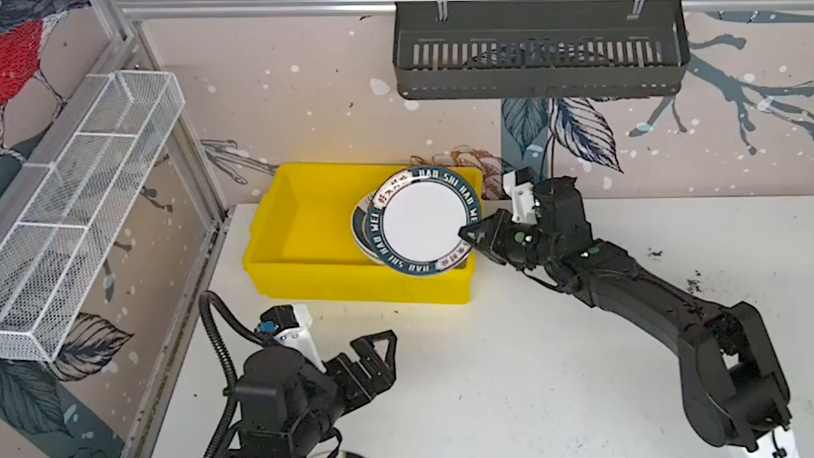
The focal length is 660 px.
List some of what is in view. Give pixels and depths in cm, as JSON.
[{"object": "black hanging basket", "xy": [443, 48], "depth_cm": 97.2}, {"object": "white wire mesh basket", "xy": [24, 301], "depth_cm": 71.7}]
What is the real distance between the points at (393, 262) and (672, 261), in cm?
49.9
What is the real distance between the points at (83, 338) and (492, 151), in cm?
71.0
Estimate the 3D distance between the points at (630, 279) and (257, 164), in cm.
77.7
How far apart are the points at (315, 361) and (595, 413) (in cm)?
43.6
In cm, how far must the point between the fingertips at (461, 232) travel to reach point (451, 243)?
2.3
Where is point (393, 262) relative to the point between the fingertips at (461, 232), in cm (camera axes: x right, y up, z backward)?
-10.4, -4.7, 0.9
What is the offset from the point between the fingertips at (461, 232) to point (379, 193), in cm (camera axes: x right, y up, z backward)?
-13.1, 6.3, -2.1
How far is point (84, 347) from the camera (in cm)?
91.2
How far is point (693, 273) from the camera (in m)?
1.143
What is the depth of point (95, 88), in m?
0.901
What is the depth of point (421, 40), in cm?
97.9
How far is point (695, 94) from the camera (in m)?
1.120
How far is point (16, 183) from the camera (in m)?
0.766
